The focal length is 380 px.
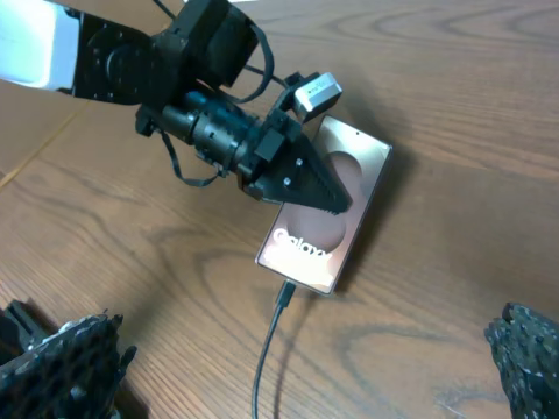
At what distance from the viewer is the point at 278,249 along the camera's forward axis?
34.7 centimetres

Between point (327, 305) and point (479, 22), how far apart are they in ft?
1.451

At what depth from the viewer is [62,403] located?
79 millimetres

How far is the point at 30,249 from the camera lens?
0.622 metres

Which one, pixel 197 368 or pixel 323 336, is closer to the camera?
pixel 323 336

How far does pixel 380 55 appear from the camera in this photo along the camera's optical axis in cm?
54.9

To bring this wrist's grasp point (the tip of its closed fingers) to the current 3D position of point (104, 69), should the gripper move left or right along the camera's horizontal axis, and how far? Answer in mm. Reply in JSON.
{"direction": "left", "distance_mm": 130}

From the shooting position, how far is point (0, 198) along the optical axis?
0.766m

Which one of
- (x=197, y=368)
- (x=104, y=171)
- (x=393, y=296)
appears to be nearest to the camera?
(x=393, y=296)

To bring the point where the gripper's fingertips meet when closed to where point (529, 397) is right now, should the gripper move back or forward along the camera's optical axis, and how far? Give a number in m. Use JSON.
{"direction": "back", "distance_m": 0.021}

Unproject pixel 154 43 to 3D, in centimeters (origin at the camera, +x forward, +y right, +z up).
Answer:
(29.8, -9.8, 13.0)

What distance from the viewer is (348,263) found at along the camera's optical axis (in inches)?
15.03

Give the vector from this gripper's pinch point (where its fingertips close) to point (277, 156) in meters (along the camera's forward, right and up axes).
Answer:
(0.226, -0.005, 0.079)

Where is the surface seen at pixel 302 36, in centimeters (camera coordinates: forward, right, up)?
(66.6, 4.1, 30.7)

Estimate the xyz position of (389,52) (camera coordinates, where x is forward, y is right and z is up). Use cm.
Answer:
(54.5, 16.2, 23.0)

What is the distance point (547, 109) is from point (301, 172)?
284 mm

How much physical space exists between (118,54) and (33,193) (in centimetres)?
57.4

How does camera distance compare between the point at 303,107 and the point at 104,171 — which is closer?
the point at 303,107

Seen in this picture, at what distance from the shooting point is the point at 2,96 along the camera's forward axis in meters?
0.734

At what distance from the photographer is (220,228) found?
48.1 centimetres

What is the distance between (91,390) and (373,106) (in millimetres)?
476

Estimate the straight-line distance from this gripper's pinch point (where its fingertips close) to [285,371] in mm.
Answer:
277

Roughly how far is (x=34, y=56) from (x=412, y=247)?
0.339m

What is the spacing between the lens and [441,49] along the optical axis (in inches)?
19.85

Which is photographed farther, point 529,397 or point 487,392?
point 487,392

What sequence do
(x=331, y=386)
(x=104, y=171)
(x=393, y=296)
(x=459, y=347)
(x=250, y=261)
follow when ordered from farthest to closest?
(x=104, y=171) > (x=250, y=261) > (x=393, y=296) > (x=331, y=386) > (x=459, y=347)

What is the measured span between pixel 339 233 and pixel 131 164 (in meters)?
0.439
